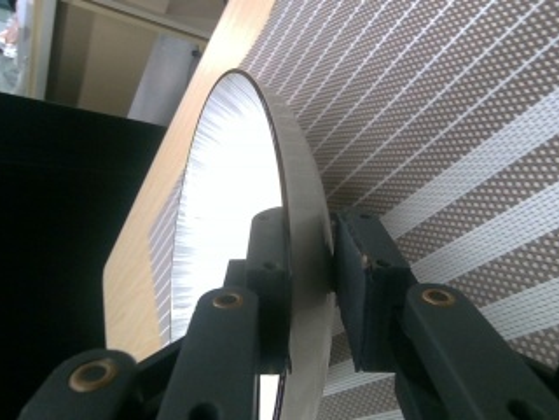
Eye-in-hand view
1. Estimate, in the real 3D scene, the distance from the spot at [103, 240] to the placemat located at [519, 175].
roughly 147.8 centimetres
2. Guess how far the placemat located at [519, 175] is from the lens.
roughly 11.4 centimetres
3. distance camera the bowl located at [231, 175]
roughly 21.5 centimetres
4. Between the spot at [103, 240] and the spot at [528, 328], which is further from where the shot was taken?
the spot at [103, 240]
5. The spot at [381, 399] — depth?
roughly 15.2 centimetres
